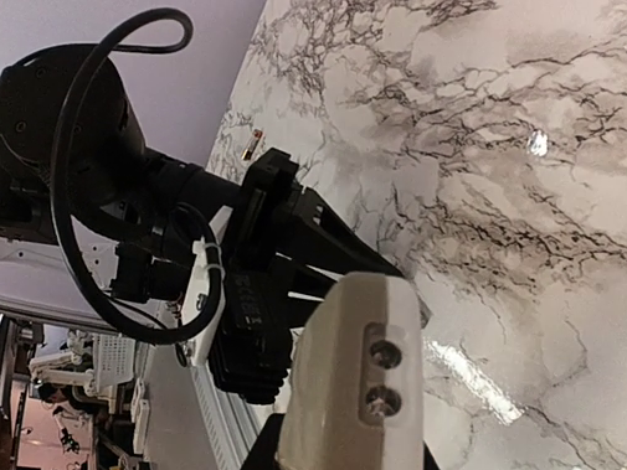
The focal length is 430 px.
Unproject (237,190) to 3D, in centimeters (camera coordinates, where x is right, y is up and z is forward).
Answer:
(-4.1, 2.4, 22.6)

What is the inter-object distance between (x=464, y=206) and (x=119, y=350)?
115.6 centimetres

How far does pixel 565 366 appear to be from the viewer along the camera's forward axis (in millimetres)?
150

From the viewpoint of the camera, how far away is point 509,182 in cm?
19.4

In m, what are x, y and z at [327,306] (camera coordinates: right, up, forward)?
(0.002, -0.013, 0.074)

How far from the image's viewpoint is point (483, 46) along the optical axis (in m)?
0.22

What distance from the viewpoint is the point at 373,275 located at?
2.91 inches

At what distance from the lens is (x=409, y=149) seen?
10.51 inches

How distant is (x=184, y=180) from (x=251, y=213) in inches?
1.80

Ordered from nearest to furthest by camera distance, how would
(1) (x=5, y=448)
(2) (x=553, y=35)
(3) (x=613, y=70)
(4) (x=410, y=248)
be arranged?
(3) (x=613, y=70), (2) (x=553, y=35), (4) (x=410, y=248), (1) (x=5, y=448)

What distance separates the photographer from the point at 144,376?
946 millimetres

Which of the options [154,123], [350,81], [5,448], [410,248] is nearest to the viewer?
[410,248]

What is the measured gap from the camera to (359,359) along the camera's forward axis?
6.3 centimetres

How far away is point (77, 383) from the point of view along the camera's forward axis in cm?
130.5

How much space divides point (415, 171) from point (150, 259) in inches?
19.04

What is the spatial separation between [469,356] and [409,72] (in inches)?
7.59

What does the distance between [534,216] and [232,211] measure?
0.476 ft

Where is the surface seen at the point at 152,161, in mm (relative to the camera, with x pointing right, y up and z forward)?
(-88, 39, 220)

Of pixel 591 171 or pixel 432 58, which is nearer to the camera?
pixel 591 171

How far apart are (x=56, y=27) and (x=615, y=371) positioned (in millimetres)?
834

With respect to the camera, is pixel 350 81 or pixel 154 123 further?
pixel 154 123

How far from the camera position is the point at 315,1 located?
458 mm

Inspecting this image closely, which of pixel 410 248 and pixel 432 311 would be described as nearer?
pixel 432 311
